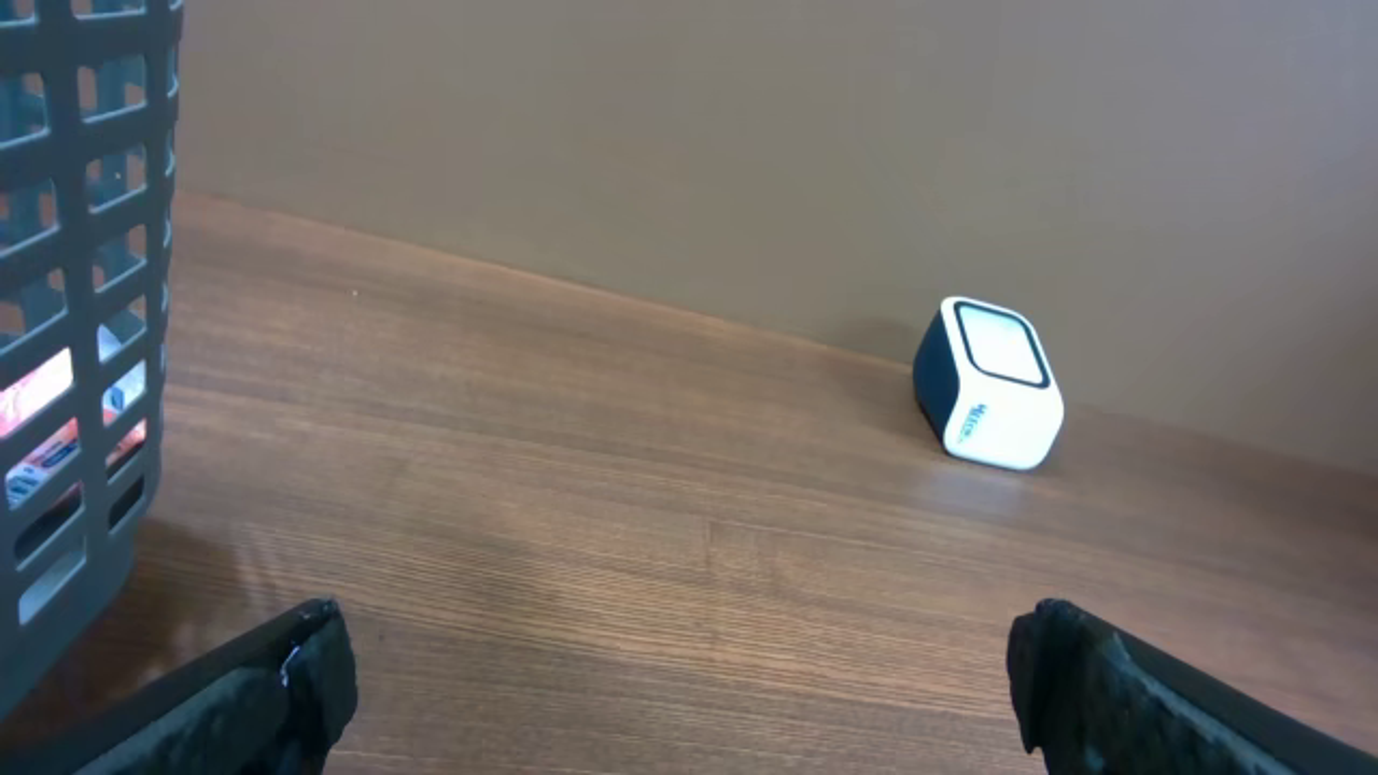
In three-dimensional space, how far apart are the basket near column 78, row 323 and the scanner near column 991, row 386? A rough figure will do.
20 in.
